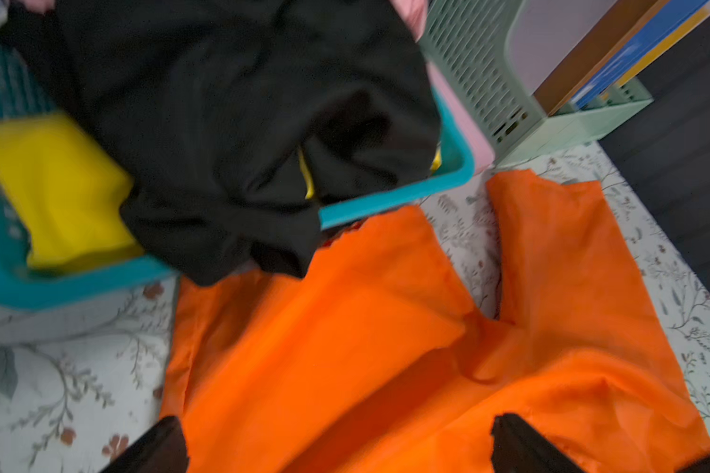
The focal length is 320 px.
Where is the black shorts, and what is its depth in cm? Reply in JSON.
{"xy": [226, 114], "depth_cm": 15.9}
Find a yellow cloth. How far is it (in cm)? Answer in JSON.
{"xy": [54, 187], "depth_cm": 16.1}
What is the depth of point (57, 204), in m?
0.160
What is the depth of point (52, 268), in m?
0.158
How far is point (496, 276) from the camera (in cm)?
39.0
